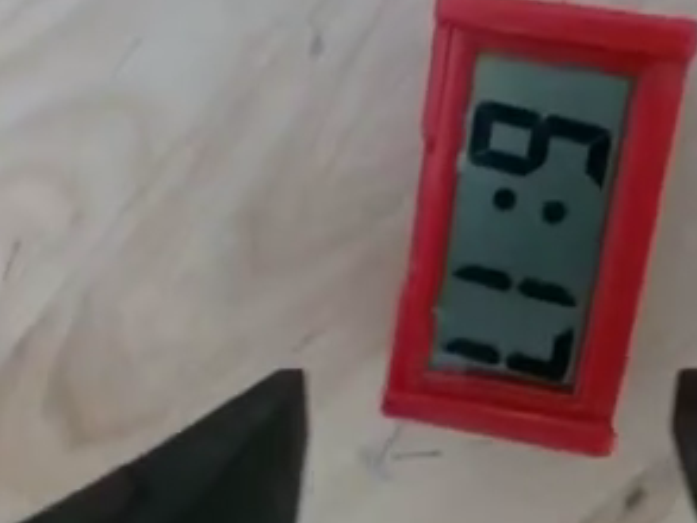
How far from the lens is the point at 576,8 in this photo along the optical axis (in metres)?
0.094

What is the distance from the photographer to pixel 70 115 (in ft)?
0.448

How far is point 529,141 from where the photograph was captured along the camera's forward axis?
0.098 m

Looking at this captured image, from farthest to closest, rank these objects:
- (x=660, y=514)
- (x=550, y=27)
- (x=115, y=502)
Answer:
(x=660, y=514) > (x=550, y=27) > (x=115, y=502)

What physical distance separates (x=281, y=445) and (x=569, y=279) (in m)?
0.044

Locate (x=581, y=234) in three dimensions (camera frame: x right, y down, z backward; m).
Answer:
(0.031, -0.004, -0.100)

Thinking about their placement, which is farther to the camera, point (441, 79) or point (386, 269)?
point (386, 269)

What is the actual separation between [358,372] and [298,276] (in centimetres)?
2.0

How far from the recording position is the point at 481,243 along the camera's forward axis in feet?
0.339

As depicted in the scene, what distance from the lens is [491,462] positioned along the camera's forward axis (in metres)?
0.133

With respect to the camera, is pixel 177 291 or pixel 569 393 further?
pixel 177 291

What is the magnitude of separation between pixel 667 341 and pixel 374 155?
56mm

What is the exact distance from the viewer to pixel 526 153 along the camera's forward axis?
0.322 ft

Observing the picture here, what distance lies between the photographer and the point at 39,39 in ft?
0.440

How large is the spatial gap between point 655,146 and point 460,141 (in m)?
0.025

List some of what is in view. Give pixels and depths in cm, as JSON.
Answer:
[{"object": "red timer", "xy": [541, 215], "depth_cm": 10.1}]

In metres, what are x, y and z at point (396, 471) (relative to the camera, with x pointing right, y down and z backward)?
(0.009, 0.038, -0.138)

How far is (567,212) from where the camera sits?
100mm
